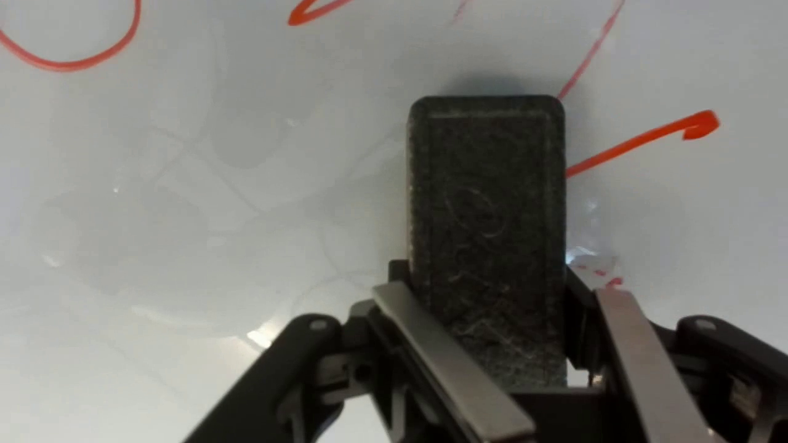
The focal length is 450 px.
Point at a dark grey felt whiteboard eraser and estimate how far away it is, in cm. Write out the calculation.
Pixel: (485, 140)
Endpoints: (409, 243), (564, 242)
Size in the image = √((564 − 409)² + (243 − 242)²) = 155 px
Actual size ≈ 4.8 cm
Depth = focal length × actual size / size in the image = 450 × 4.8 / 155 = 13.9 cm
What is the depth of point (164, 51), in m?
0.188
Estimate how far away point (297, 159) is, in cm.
18.6
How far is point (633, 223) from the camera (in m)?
0.171
